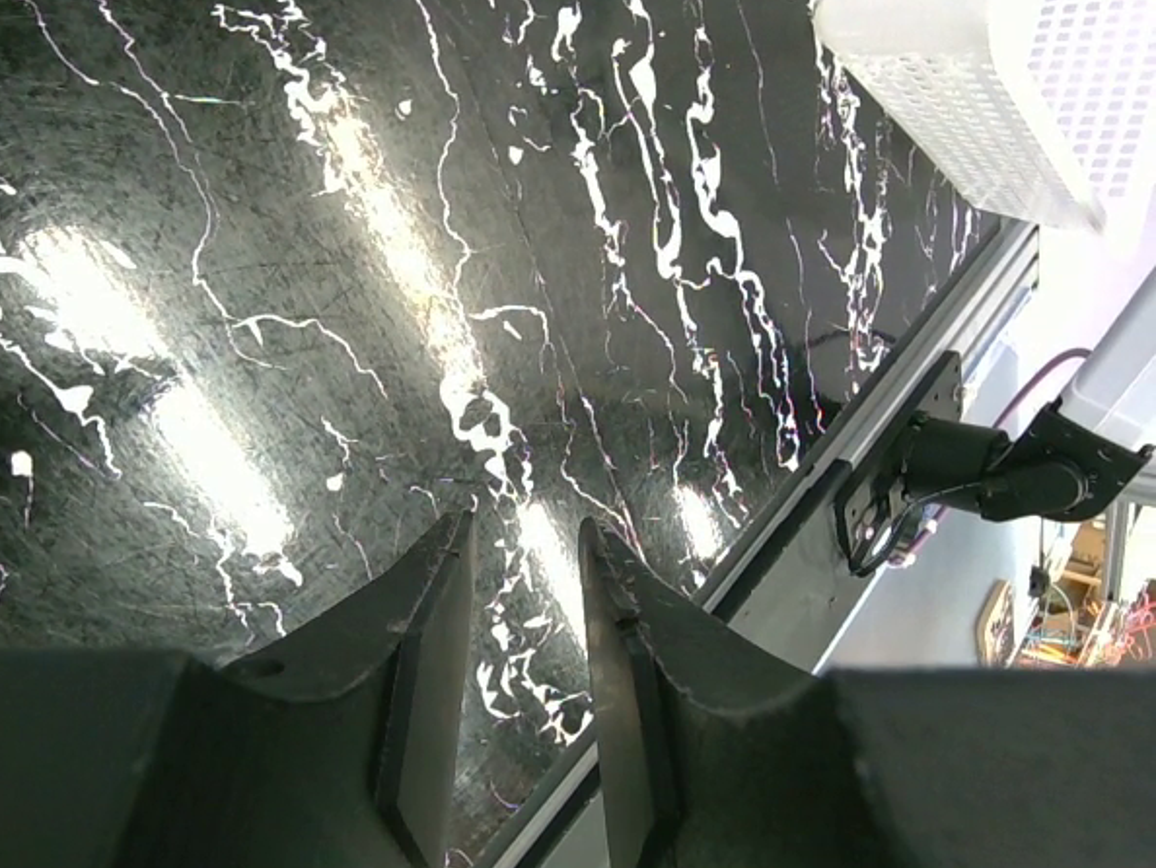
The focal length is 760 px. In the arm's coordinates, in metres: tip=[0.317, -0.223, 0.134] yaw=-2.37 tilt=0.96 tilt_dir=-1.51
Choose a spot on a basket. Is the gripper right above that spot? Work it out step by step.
Basket: pixel (1014, 69)
Spot straight below the gripper: (264, 441)
Offset right in the picture ≈ 0.290 m
Offset up in the picture ≈ 0.143 m
Picture right, in the arm's axes = (cos(yaw), sin(yaw)) = (cos(-2.37), sin(-2.37)) = (-0.717, -0.697)
Picture up, in the arm's axes = (-sin(yaw), cos(yaw)) = (0.697, -0.717)
Move = offset right * picture right + offset up * picture up = 0.290 * (-0.717, -0.697) + 0.143 * (0.697, -0.717) = (-0.108, -0.305) m
Goal = tip + move = (0.317, -0.223) + (-0.108, -0.305) = (0.209, -0.528) m
Distance to move = sqrt((-0.108)^2 + (-0.305)^2) = 0.324 m
Lined up (within 0.02 m)? 0.324 >= 0.02, so no
